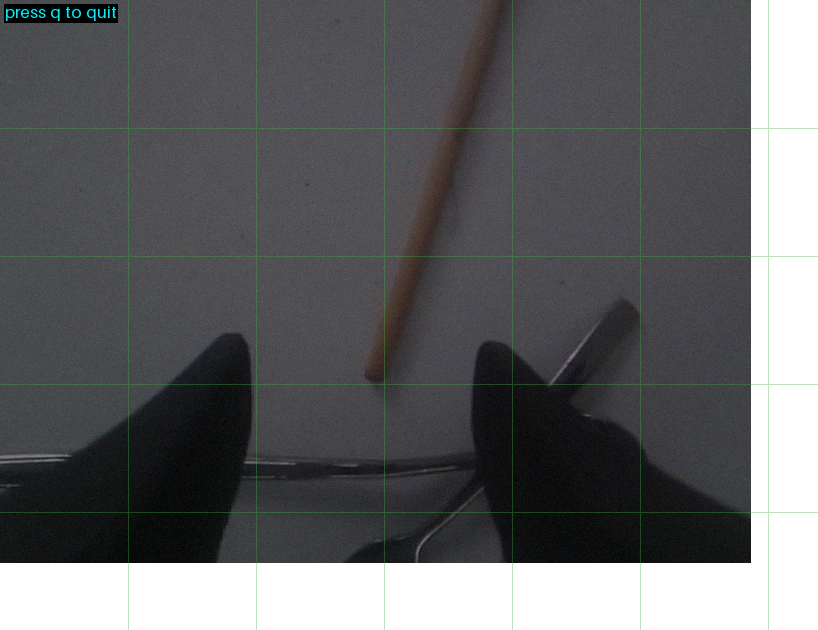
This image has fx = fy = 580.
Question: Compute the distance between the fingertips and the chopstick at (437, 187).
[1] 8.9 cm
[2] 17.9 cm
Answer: 1

